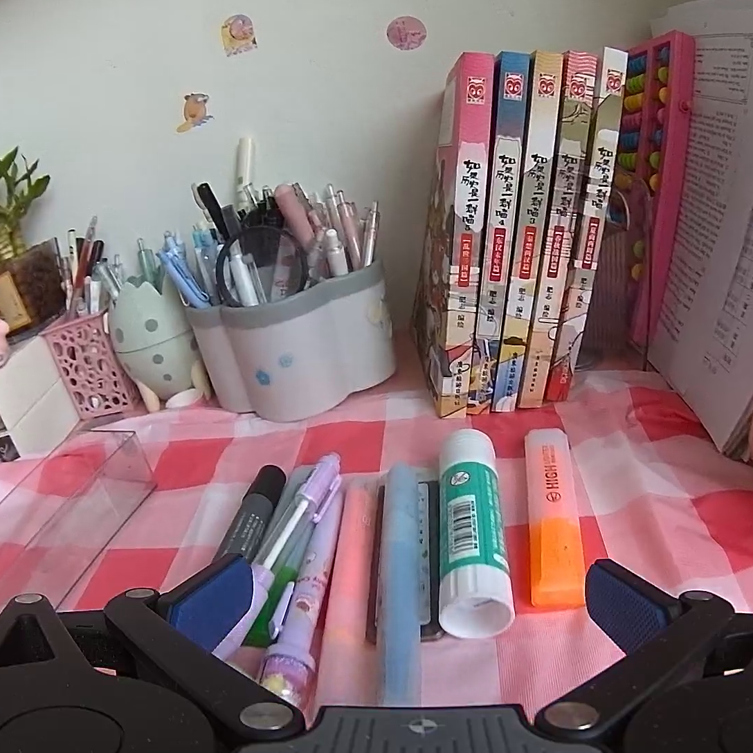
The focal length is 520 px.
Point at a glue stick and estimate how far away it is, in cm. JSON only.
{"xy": [475, 590], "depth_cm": 18.6}
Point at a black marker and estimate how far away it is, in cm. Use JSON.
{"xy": [244, 533], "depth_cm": 23.9}
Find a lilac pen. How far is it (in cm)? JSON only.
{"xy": [291, 665], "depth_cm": 17.9}
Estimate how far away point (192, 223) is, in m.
0.396
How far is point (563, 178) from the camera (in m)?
0.252
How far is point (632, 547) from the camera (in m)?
0.220
